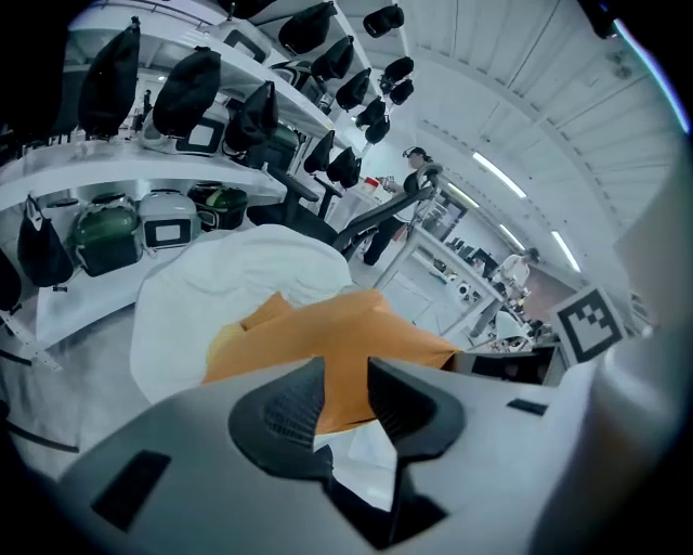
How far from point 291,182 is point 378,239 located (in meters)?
1.611

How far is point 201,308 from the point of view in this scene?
46.6cm

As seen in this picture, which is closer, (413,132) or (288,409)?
(288,409)

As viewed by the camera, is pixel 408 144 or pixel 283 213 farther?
pixel 408 144

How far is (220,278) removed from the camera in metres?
0.516

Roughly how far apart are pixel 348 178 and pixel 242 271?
109.5 centimetres

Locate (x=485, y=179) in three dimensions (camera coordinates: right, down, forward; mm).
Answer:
(3622, -2539, 3084)

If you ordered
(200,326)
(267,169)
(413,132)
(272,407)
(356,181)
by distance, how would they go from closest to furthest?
(272,407)
(200,326)
(267,169)
(356,181)
(413,132)

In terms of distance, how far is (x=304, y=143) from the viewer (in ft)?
4.376

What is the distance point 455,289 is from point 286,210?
1.207m

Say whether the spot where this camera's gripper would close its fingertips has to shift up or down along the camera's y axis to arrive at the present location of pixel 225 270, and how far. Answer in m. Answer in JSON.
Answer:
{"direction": "up", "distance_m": 0.080}

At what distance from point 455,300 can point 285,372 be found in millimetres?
1088

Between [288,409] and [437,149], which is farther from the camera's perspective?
[437,149]

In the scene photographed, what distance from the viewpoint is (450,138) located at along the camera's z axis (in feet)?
8.543

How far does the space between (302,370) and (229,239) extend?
0.638 meters

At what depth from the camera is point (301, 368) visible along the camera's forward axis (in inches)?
3.59

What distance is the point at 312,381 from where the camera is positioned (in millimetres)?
94

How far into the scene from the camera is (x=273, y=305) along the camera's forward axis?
59.8 cm

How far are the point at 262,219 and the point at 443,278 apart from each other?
1277 millimetres

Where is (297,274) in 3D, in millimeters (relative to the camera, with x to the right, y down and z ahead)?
(-200, -11, 665)

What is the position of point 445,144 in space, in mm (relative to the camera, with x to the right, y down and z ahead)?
(2327, -3091, 2834)

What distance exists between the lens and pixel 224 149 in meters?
0.598

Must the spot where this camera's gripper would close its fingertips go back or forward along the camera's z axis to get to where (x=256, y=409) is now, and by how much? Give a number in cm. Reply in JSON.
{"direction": "back", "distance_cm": 6.0}

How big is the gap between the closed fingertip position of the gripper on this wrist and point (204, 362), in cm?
56.9

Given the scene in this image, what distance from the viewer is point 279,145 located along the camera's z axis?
68.2 cm

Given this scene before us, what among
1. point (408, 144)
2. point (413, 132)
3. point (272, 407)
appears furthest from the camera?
point (408, 144)

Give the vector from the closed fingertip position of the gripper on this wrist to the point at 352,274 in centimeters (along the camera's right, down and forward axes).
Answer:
(6.9, -8.3, 166.4)
